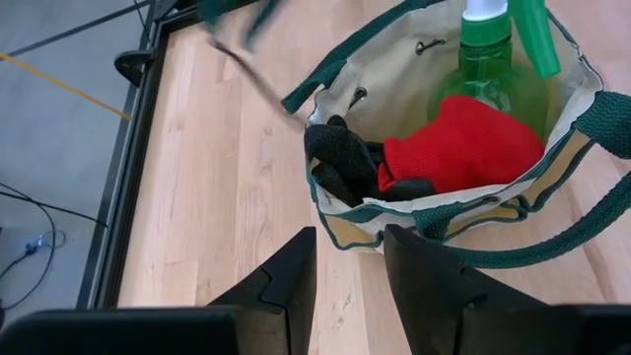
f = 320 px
1. Going by the picture from the wrist, should the gripper shift up or shift down to point at the green spray bottle seen at (x=488, y=69)?
up
2. Q: lateral offset of the red-and-black glove seen at (x=454, y=148) from the end effector's fingertips. [millimetres]
right by 74 mm
3. how far do I still have to push forward to be even with the red-and-black glove seen at (x=454, y=148)
[millimetres]
96 mm
4. left shift needed to align gripper with the green spray bottle seen at (x=488, y=69)?
no
